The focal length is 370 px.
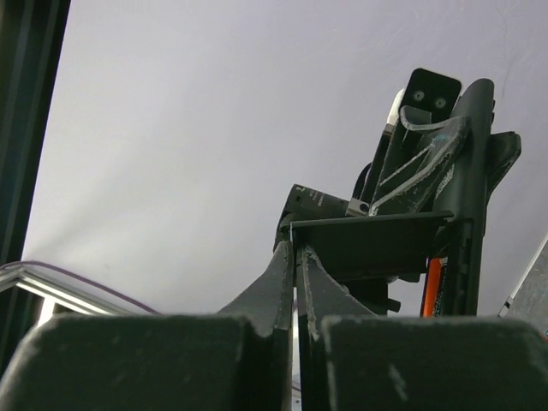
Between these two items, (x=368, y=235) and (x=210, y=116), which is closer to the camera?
(x=368, y=235)

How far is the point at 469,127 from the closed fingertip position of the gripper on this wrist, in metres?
0.092

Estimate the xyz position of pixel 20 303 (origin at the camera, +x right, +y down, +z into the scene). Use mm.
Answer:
(-1585, 618, 2429)

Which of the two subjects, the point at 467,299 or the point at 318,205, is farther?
the point at 318,205

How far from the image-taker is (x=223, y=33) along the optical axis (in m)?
0.662

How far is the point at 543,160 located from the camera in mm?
605

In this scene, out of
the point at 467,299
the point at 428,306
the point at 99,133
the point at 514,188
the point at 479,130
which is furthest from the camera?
the point at 99,133

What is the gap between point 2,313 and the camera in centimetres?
238.1

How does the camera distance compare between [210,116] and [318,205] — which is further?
[210,116]

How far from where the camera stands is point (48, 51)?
1977 mm

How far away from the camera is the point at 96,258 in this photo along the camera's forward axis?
81.5 cm

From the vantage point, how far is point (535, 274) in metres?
0.553

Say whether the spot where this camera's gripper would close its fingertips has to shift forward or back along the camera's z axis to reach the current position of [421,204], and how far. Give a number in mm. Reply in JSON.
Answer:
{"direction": "forward", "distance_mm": 42}

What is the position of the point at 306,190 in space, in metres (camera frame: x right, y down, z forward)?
(0.029, -0.013, 0.323)

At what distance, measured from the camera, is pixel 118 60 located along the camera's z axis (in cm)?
70.7

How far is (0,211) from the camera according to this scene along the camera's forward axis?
7.125 feet

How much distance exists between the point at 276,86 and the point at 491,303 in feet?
1.880

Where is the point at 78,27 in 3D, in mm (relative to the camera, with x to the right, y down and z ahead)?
(-359, -328, 706)

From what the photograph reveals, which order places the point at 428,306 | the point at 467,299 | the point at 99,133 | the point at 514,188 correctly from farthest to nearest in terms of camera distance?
the point at 99,133 > the point at 514,188 > the point at 428,306 > the point at 467,299

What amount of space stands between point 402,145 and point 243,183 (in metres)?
0.498

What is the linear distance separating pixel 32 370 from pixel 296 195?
28.9 centimetres

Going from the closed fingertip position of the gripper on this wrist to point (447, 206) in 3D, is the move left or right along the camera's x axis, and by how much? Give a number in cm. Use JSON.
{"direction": "right", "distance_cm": 6.4}

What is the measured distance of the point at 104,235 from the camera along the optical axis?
2.621 ft

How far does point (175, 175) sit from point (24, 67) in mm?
1775

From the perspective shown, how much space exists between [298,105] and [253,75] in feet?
0.316

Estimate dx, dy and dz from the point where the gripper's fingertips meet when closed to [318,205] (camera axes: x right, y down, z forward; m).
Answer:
(0.029, -0.018, 0.164)

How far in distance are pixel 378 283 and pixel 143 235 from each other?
58.1 centimetres
